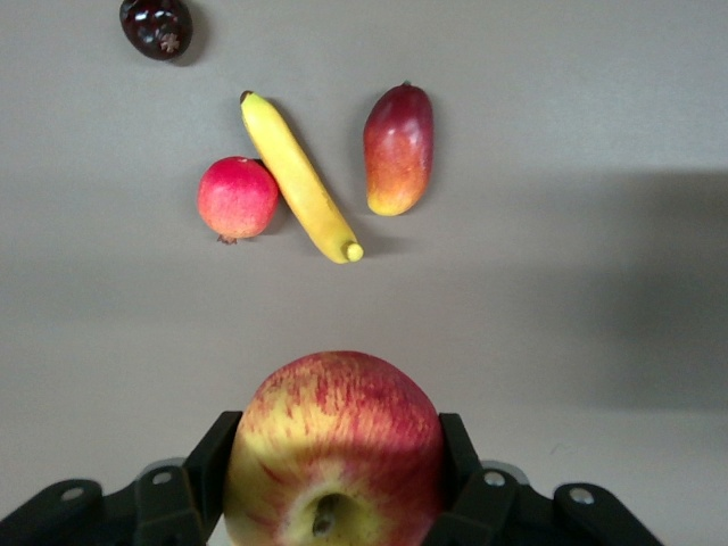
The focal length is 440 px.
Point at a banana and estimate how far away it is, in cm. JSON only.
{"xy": [304, 192], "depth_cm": 43.2}
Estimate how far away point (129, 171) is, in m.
0.473
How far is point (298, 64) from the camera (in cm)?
43.8
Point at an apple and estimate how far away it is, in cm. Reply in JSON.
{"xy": [334, 465], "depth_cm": 12.4}
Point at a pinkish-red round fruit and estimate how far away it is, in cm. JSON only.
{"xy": [239, 190], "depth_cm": 40.6}
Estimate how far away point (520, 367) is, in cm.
51.2
